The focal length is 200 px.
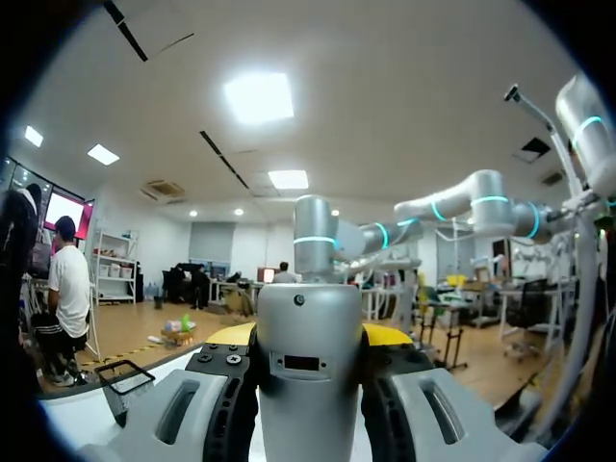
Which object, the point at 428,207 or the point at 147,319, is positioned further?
the point at 147,319

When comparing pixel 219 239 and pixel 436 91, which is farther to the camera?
pixel 219 239

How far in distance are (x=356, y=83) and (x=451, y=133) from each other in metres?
1.339

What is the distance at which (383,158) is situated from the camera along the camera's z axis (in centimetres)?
262.9

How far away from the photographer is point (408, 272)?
2046 millimetres

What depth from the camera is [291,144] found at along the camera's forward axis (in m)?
2.440

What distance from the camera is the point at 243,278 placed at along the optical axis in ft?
16.275

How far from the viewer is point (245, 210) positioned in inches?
184.67

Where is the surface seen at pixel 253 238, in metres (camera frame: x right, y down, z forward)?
(-1.565, 0.000, 5.225)

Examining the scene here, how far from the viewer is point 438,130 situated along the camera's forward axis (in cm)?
182.3

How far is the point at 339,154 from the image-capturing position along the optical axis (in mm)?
2622

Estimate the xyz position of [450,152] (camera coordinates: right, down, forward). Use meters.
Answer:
(1.903, -1.185, 2.163)

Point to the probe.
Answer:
(309, 384)

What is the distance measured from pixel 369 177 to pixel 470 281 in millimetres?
3026

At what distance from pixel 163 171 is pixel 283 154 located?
2.232m

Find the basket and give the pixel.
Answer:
[124, 384]

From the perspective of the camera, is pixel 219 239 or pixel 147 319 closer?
pixel 147 319

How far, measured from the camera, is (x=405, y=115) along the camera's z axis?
5.693 ft

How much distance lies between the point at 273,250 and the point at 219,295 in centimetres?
186.9
